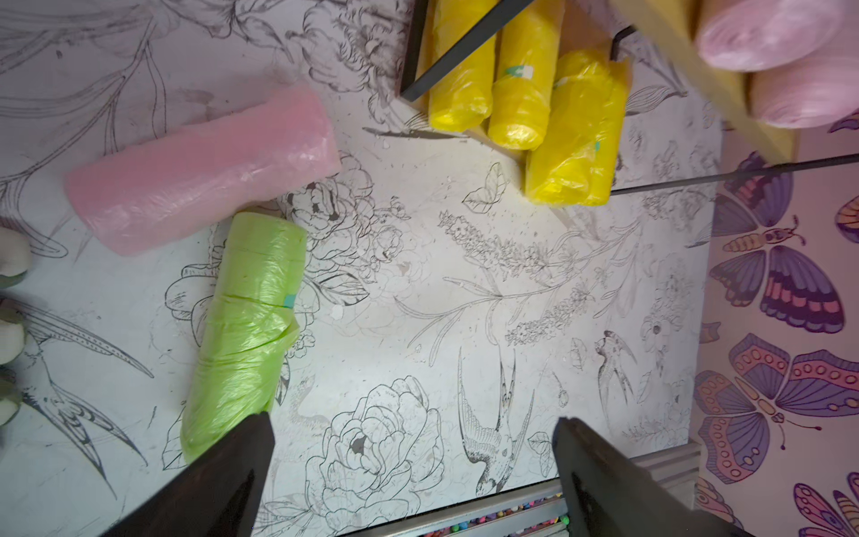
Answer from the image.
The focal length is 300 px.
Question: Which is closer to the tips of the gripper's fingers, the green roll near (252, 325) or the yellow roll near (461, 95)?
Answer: the green roll

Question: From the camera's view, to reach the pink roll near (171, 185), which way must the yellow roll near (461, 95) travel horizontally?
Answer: left

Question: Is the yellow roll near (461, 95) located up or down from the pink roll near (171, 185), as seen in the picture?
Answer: up

